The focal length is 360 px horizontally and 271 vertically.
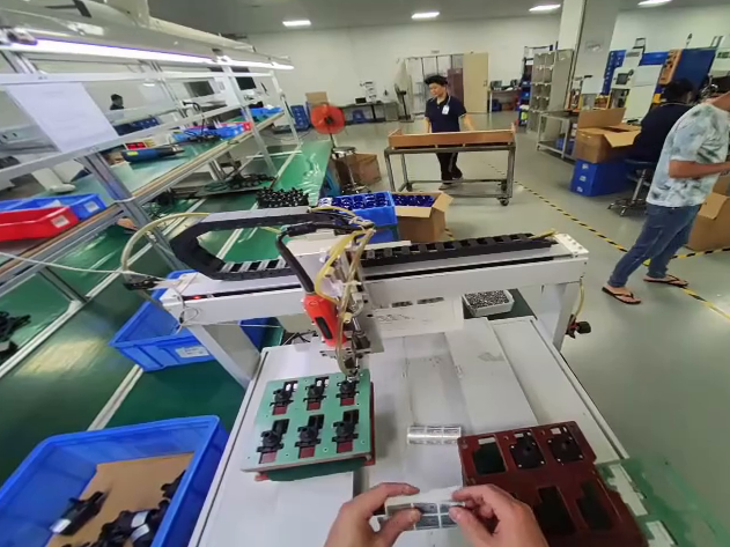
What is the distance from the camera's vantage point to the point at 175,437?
0.914 metres

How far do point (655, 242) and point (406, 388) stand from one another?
1.901 m

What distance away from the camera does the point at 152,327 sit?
4.379 ft

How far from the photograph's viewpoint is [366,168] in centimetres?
461.0

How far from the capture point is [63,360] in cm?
149.3

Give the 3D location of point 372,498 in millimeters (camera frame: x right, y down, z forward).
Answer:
(11, 353, 437)

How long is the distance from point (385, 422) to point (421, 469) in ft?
0.510

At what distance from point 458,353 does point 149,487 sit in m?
0.784

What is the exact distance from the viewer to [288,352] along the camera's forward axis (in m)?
1.041

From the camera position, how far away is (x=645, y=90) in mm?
3257

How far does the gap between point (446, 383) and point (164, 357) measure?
0.938 meters

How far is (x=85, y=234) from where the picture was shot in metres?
1.247

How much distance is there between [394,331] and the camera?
913mm

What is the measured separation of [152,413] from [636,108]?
481.3 centimetres

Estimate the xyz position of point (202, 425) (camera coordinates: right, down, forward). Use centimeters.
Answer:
(-32.9, 42.3, 83.8)

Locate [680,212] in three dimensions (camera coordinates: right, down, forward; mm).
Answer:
(1720, -442, 1698)

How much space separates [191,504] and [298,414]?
0.293 meters

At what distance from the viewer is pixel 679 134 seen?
131.5 cm
